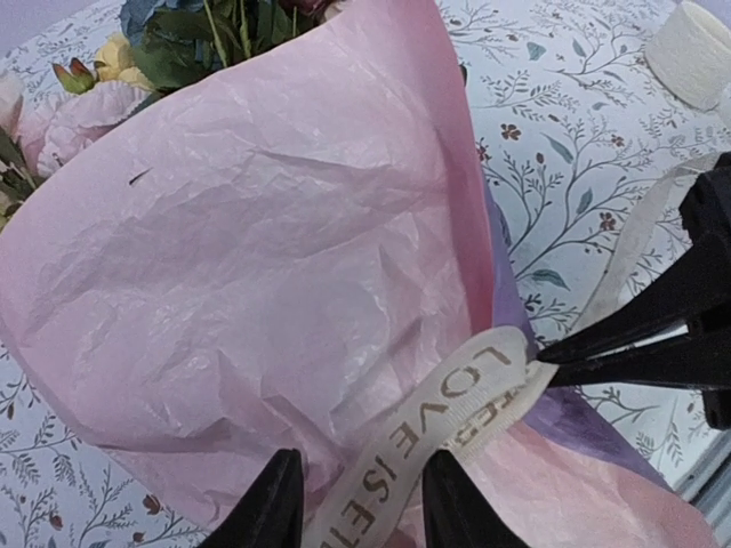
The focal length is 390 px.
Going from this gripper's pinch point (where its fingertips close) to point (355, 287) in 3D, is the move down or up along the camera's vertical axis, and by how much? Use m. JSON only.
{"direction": "up", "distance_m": 0.045}

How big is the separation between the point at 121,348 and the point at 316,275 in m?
0.081

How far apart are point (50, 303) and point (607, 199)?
331 mm

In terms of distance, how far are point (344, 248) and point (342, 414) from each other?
62 millimetres

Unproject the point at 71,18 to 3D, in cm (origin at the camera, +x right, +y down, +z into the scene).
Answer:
(-37.4, -32.2, 33.0)

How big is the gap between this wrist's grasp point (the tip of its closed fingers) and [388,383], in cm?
4.3

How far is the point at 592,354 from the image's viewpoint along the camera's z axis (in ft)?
0.370

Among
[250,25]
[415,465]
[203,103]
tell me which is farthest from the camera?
[250,25]

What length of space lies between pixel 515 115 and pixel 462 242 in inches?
6.89

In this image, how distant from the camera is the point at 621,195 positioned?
0.245m

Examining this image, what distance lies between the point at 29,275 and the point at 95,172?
5.0 centimetres

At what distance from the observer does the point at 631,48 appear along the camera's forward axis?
0.321 m

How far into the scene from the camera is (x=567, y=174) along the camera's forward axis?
0.249 meters

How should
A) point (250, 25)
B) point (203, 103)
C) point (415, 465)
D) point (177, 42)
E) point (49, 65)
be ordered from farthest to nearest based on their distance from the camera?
1. point (49, 65)
2. point (177, 42)
3. point (250, 25)
4. point (203, 103)
5. point (415, 465)

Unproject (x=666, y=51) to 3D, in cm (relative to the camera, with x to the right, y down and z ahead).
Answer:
(32.0, -22.8, 27.8)

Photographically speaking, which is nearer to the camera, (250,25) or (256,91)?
(256,91)

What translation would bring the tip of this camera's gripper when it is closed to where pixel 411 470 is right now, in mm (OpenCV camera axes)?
(14, 9, 12)

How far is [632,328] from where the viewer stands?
0.103 m

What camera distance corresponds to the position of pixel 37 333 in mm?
117

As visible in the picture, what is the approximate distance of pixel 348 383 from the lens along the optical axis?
13.2 cm

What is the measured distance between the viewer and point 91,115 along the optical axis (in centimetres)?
14.1

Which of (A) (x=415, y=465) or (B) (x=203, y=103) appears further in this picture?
(B) (x=203, y=103)

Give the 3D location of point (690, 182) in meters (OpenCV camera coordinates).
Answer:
(0.293, -0.078, 0.256)

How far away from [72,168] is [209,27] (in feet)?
0.337

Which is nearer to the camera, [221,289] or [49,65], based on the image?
[221,289]

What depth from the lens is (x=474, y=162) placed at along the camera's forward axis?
13.8 cm

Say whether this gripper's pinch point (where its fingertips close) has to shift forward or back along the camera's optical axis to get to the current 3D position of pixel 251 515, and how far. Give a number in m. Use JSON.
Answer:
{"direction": "back", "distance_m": 0.032}
